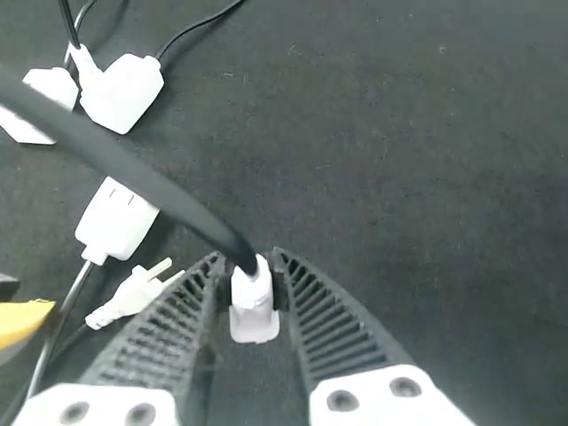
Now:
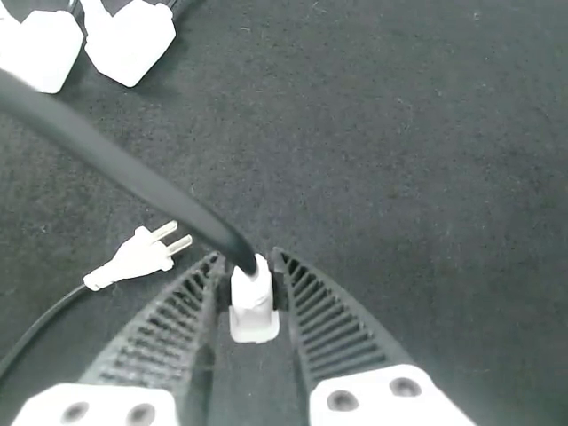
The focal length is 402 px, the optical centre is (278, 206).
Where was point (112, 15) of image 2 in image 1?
[103, 70]
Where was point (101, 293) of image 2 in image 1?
[103, 331]
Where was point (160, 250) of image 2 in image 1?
[156, 286]
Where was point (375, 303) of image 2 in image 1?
hidden
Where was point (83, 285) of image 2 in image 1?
[85, 324]
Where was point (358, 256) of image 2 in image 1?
[343, 282]
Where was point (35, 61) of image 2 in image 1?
hidden
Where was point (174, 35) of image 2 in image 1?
[162, 83]
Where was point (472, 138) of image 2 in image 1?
[443, 164]
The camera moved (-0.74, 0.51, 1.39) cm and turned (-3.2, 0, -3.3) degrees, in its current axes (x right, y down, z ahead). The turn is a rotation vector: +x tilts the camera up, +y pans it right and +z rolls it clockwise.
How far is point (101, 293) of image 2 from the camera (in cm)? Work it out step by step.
In image 1: (103, 331)
Lens distortion: small
Without the rotation = (103, 331) rotated by (3.2, 0, 3.3) degrees = (99, 297)
Shift in y = 297 - 293 = 4 px, too small to triangulate
Estimated depth ≈ 19.3 cm
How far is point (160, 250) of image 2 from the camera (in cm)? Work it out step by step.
In image 1: (156, 286)
Lens distortion: small
Without the rotation = (156, 286) rotated by (3.2, 0, 3.3) degrees = (153, 256)
Shift in x = 153 - 160 = -7 px, too small to triangulate
Estimated depth ≈ 18.5 cm
